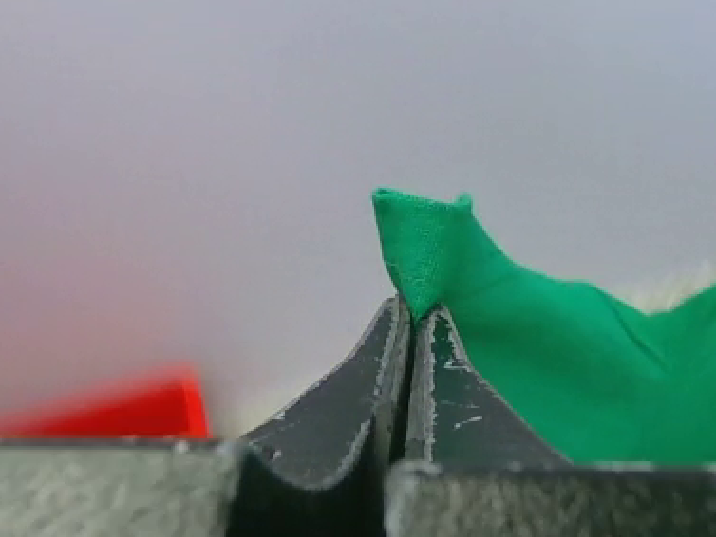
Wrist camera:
- camera to point (x=713, y=152) distance pls
I need it in meters. Use a full sentence.
- The distance from the camera to point (x=713, y=152) is 0.722 meters.
- Which one is more in the foreground, point (x=595, y=27) or point (x=409, y=367)? Use a full sentence.
- Depth-wise, of point (x=595, y=27) and point (x=409, y=367), the nearer is point (x=409, y=367).
- what is distance of point (x=287, y=128) to the camera
I need it in meters. Use a full sentence.
- Looking through the camera, point (x=287, y=128) is about 0.590 meters away.
- Any idea how far point (x=183, y=224) is from point (x=194, y=279) (meters)? Tell me briefly.
- Straight-line distance, point (x=183, y=224) to point (x=194, y=279): 0.056 meters.
- Are the camera and point (x=194, y=279) less than 1 meter apart?
- Yep.
